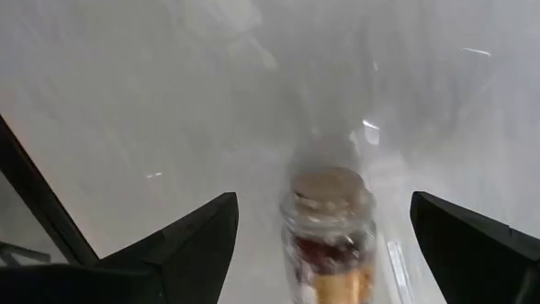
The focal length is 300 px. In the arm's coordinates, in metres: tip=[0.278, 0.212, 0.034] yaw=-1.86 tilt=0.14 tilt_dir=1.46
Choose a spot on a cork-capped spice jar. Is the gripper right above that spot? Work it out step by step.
Cork-capped spice jar: pixel (329, 225)
Going straight down, the gripper lands at: (333, 155)
Error right in the picture ≈ 0.000 m
Error up in the picture ≈ -0.019 m
Picture right, in the arm's axes = (cos(yaw), sin(yaw)) = (cos(-1.86), sin(-1.86)) = (-0.285, -0.958)
Picture up, in the arm's axes = (-sin(yaw), cos(yaw)) = (0.958, -0.285)
Move = error right · picture right + error up · picture up = 0.000 · (-0.285, -0.958) + (-0.019) · (0.958, -0.285) = (-0.018, 0.005) m
New position = tip + move = (0.278, 0.212) + (-0.018, 0.005) = (0.260, 0.217) m
Distance to move = √((-0.018)² + 0.005²) = 0.019 m
Lined up (within 0.02 m)? 0.019 < 0.02, so yes
